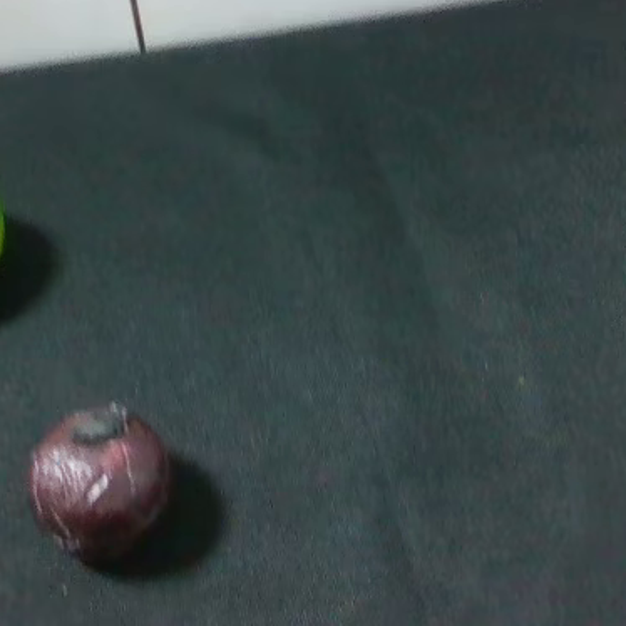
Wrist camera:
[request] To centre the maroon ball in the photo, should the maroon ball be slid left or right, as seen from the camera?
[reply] right
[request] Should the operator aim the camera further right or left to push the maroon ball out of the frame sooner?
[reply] right
